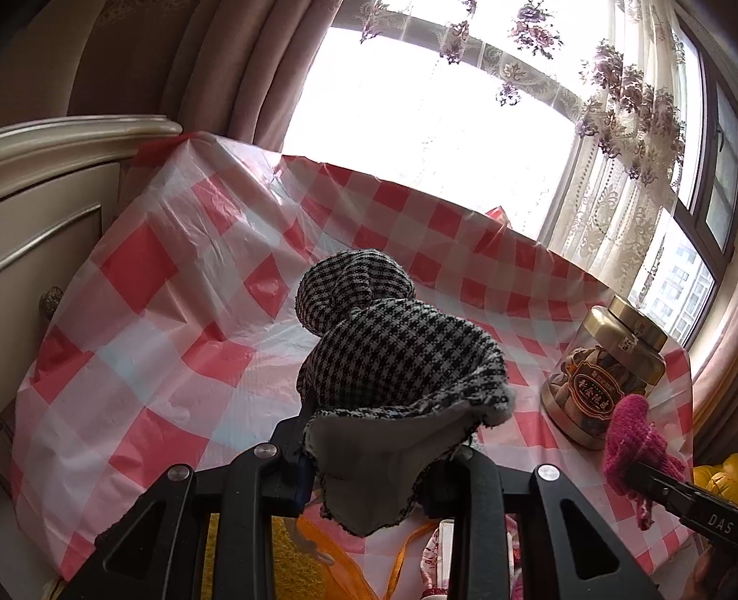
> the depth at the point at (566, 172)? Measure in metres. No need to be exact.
0.56
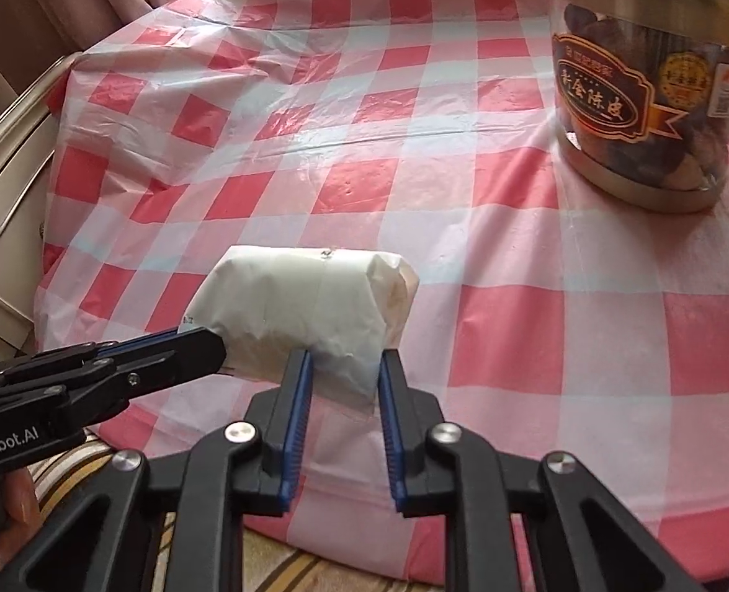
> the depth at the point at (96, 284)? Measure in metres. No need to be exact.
0.31
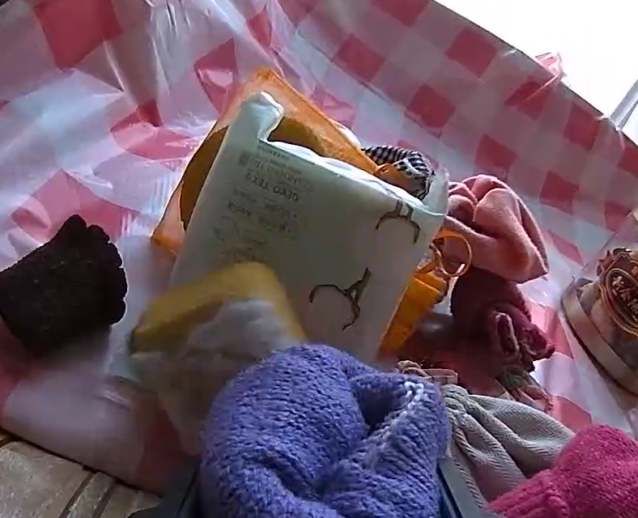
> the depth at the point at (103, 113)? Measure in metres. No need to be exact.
0.30
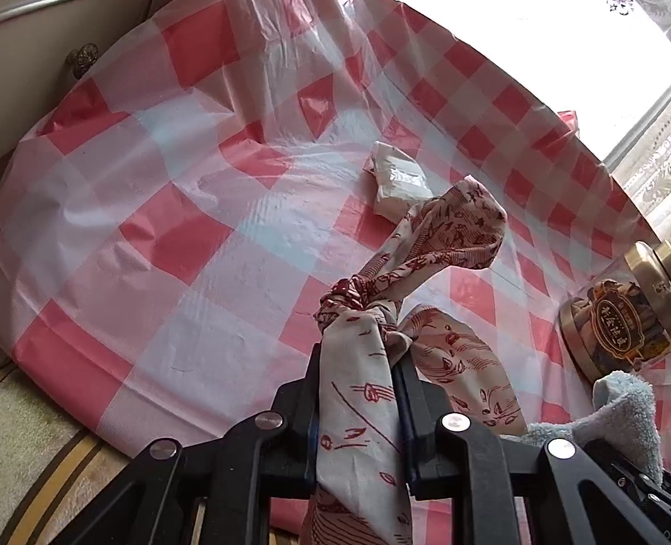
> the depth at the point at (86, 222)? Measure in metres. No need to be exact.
0.15
